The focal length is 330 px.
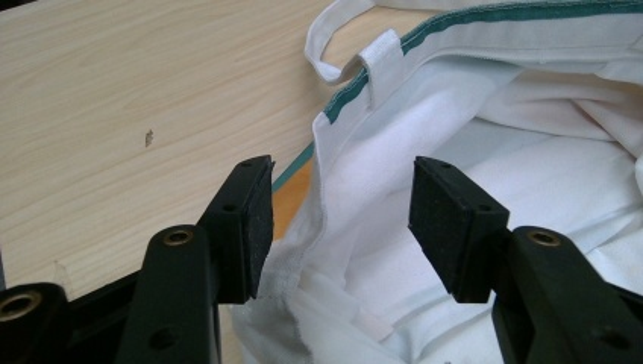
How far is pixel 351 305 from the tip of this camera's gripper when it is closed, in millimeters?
94

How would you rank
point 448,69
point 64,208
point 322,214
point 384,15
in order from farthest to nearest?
point 384,15 > point 64,208 > point 448,69 > point 322,214

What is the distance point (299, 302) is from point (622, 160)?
0.259 metres

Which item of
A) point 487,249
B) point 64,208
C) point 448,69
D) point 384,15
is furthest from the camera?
point 384,15

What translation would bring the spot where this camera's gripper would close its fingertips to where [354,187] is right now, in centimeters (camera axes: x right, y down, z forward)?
(0.7, -0.5, 5.4)

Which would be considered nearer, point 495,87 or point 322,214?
point 322,214

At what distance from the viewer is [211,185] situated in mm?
235

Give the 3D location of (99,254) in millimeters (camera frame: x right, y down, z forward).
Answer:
(-145, 47, 214)

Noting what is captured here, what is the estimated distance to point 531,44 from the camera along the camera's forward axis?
0.618 ft

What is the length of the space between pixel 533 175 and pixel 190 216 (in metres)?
0.246

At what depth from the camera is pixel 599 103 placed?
248 millimetres

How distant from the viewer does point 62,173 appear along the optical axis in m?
0.240

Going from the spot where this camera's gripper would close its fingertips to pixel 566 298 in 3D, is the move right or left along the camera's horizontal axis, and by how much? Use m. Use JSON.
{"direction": "right", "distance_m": 0.032}

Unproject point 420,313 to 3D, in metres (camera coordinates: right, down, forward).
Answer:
(0.058, 0.076, 0.192)

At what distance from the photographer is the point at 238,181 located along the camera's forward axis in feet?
0.308

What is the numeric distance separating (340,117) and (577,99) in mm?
212

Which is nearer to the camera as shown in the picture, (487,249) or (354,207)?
(487,249)

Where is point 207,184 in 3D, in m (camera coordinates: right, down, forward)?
(-0.082, 0.001, 0.236)

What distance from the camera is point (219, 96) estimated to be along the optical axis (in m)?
0.272

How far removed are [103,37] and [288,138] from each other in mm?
209

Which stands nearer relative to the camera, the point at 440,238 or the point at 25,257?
the point at 440,238

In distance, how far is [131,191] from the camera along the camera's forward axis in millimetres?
233

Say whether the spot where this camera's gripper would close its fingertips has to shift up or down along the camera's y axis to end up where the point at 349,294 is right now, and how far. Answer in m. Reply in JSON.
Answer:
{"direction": "down", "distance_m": 0.059}

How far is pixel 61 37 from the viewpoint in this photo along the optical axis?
0.989 ft

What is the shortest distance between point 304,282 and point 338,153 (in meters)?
0.068

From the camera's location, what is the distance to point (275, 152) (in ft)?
0.814

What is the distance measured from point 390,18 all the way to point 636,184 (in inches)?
9.40
